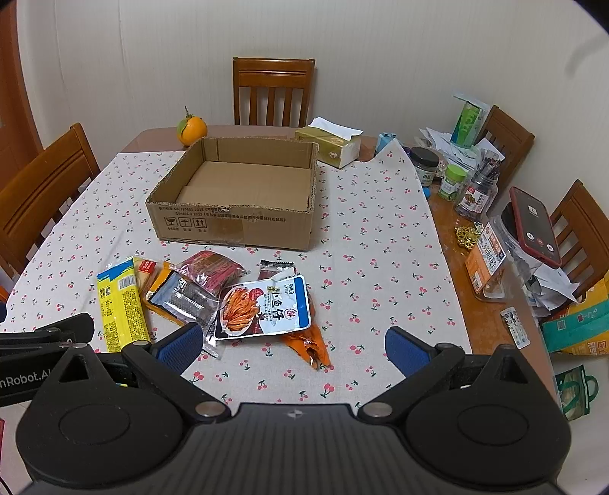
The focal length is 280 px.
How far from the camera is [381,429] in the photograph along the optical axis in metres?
0.05

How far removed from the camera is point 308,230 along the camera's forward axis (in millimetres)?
406

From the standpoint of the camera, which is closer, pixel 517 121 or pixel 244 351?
pixel 244 351

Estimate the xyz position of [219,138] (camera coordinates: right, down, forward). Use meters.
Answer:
(-0.160, -0.261, 0.551)

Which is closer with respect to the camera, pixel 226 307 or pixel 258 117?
pixel 226 307

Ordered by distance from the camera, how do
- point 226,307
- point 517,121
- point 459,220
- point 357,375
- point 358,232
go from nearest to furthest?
point 357,375 < point 226,307 < point 358,232 < point 459,220 < point 517,121

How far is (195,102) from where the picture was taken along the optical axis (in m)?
1.28

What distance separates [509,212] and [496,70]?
1362 mm

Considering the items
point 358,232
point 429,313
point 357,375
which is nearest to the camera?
point 357,375

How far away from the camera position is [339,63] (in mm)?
1110

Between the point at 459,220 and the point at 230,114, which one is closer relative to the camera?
the point at 459,220

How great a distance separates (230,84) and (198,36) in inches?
12.88

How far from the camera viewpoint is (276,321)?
317mm

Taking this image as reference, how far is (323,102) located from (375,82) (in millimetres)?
288

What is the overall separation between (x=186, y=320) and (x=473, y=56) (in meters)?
1.65

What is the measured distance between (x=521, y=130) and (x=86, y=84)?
237.1cm

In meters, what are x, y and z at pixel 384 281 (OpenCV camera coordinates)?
(0.135, 0.030, 0.411)

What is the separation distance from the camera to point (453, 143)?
110.1cm

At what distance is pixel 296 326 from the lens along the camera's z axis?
307 mm

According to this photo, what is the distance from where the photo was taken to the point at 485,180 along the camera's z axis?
1.521ft

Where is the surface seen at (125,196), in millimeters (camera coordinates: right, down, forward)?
(-359, -138, 517)

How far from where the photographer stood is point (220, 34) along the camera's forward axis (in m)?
1.00

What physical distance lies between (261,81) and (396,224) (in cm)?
106.0
